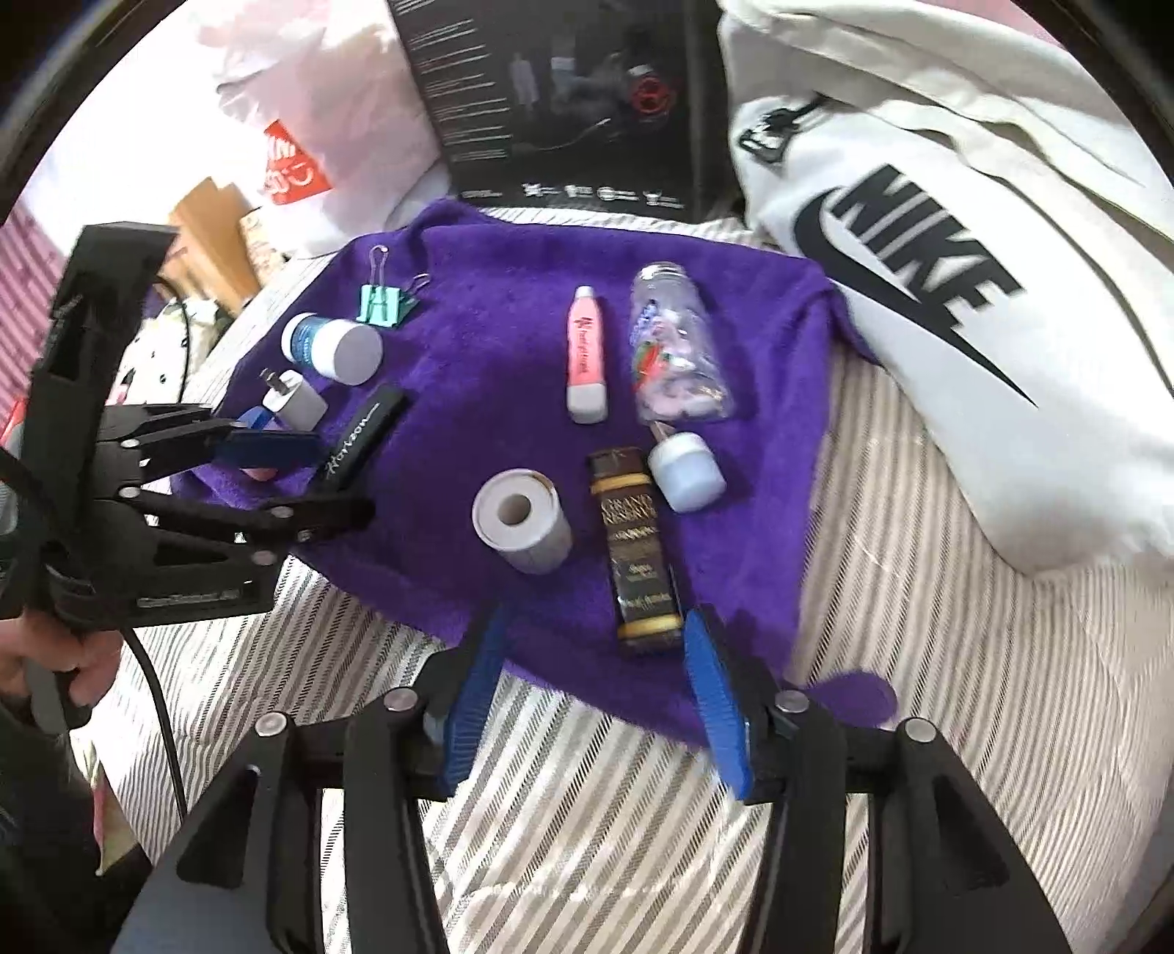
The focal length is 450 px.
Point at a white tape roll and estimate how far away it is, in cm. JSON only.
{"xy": [519, 521], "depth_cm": 15.8}
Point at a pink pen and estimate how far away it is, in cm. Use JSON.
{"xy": [585, 326], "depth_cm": 21.0}
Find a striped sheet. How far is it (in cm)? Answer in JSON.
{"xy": [596, 836], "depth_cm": 12.8}
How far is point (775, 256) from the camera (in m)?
0.187
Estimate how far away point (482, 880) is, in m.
0.122
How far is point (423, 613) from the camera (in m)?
0.137
